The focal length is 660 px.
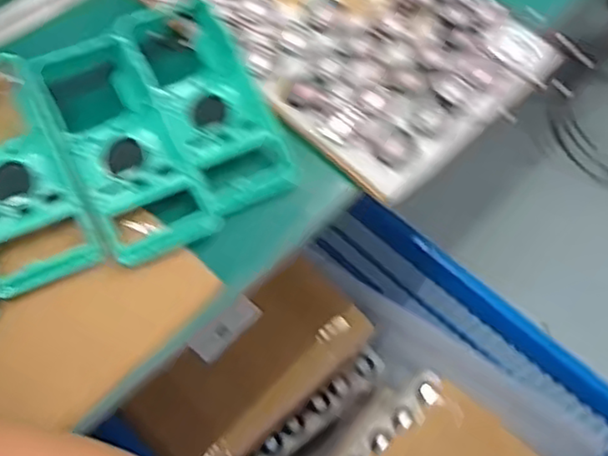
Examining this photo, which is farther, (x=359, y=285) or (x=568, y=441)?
(x=359, y=285)

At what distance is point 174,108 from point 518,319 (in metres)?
0.605

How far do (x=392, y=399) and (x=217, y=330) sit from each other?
23.8 centimetres

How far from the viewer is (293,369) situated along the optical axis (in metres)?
0.864

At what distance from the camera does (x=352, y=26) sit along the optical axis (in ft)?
1.988

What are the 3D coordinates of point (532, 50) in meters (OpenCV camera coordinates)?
(0.198, -0.160, 0.638)

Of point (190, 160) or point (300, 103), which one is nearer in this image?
point (190, 160)

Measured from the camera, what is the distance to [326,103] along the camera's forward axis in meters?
0.555

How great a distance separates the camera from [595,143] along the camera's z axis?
65.40 inches

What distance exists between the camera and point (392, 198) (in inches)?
20.88

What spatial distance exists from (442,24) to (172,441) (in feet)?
1.803

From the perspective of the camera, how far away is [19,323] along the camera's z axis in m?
0.421

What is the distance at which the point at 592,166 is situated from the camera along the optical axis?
1.661m

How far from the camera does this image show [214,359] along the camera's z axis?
0.836 m

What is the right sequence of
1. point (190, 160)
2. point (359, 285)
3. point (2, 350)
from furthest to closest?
point (359, 285), point (190, 160), point (2, 350)

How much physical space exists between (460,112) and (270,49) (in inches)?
6.57

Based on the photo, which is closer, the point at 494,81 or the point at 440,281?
the point at 494,81

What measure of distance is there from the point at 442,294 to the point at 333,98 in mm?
479

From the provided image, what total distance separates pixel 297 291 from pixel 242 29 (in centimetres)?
39.8

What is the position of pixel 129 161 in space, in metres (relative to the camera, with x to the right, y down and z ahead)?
(-0.130, -0.050, 0.475)

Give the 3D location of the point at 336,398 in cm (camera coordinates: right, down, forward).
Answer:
(4.1, 24.6, 98.6)

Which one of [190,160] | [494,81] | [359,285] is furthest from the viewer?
[359,285]

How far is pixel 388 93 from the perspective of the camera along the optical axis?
576 mm
